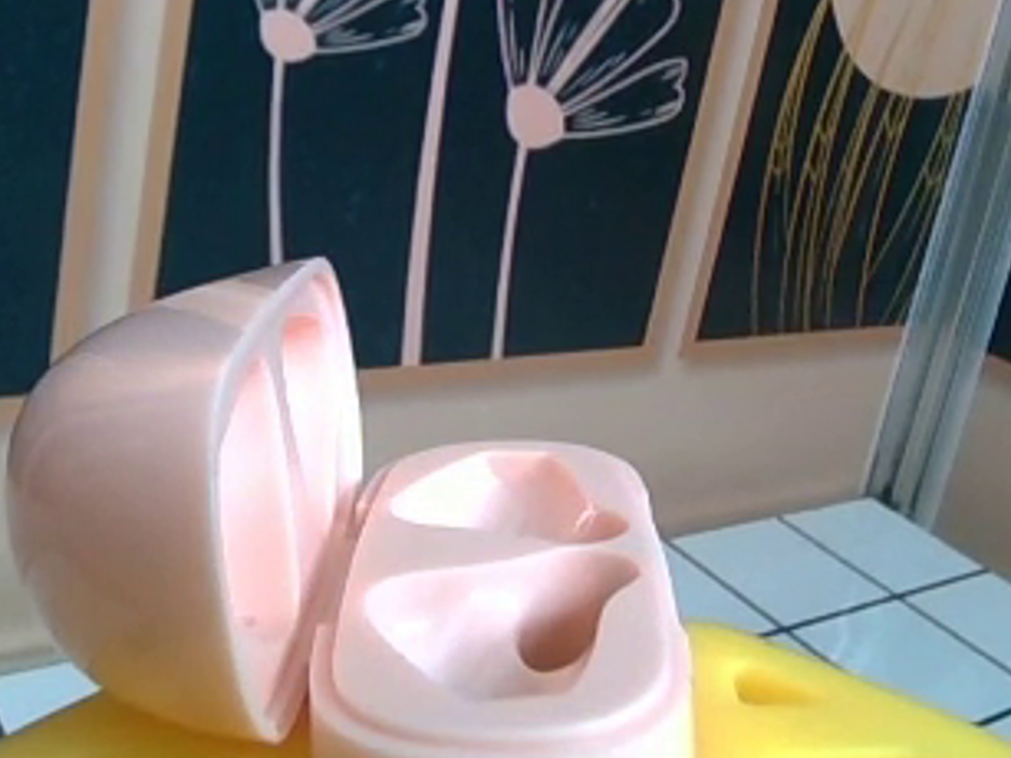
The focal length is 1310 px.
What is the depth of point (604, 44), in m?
0.68
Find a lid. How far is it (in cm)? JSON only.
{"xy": [186, 453], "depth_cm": 6.5}
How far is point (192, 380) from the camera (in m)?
0.07
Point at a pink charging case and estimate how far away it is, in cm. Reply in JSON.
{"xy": [465, 617], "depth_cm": 7.6}
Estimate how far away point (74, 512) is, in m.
0.07
